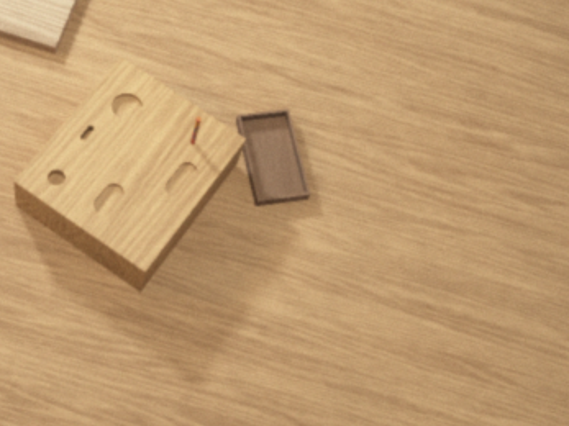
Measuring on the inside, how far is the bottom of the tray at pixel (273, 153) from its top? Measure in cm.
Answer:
0.9
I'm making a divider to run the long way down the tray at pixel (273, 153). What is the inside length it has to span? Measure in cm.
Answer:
7.6
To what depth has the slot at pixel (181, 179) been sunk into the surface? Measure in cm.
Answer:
0.4
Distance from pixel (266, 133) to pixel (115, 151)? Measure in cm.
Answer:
14.4
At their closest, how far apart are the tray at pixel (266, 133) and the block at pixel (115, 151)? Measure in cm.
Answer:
0.7
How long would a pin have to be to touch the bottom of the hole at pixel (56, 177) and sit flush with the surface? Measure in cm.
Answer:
0.9
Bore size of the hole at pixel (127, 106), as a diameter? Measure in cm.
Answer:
2.5
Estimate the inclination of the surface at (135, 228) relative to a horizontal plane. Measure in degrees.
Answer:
0
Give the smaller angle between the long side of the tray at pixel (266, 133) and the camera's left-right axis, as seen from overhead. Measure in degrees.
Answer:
77
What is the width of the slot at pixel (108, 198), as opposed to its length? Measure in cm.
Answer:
1.6
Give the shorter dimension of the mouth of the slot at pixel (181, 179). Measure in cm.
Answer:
1.5
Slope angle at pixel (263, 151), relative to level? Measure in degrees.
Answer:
0
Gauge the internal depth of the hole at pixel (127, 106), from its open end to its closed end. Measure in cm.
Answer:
0.5
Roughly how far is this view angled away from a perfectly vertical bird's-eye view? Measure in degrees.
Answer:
26
